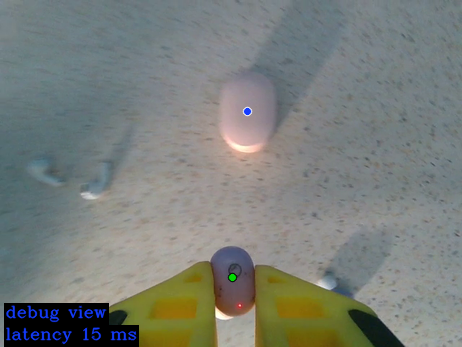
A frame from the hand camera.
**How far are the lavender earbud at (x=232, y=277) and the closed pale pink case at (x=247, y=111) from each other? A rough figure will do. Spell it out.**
One hundred forty-four millimetres

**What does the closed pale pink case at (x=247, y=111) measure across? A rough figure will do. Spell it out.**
Forty-two millimetres

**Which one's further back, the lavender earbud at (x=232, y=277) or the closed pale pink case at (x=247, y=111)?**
The closed pale pink case

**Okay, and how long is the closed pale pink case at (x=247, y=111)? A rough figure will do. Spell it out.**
Sixty-two millimetres

